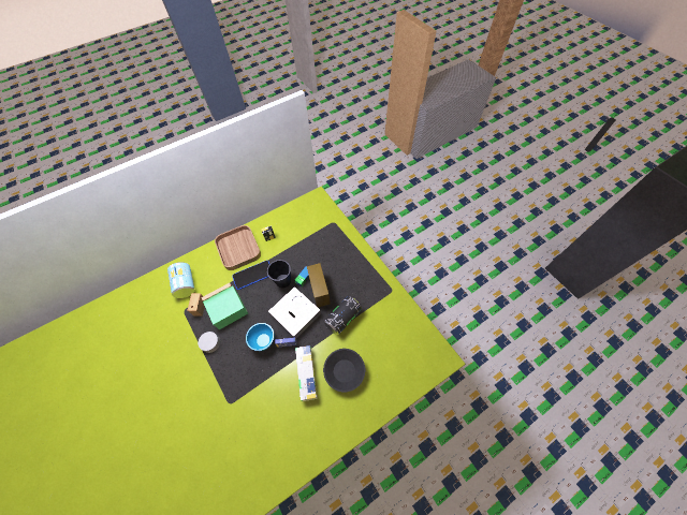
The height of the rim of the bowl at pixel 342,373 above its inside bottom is 0.024m.
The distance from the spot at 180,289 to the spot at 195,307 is 0.086m.
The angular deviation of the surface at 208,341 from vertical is 89 degrees.
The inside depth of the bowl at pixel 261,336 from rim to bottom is 0.046m.
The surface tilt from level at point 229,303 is 0 degrees.
